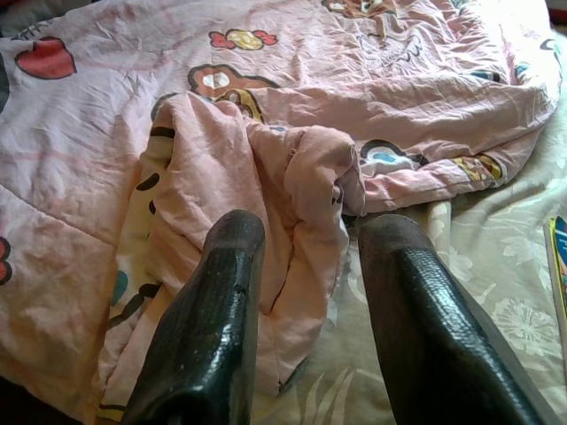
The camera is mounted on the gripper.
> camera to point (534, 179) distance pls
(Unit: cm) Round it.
I'd say 50 cm.
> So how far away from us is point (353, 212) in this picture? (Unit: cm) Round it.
It's roughly 39 cm from the lens.
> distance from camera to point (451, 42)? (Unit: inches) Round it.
Looks like 29 in.
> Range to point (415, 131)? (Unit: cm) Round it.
46 cm or so.
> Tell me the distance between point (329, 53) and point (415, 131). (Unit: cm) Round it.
I get 28 cm.
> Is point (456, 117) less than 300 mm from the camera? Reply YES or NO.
NO.
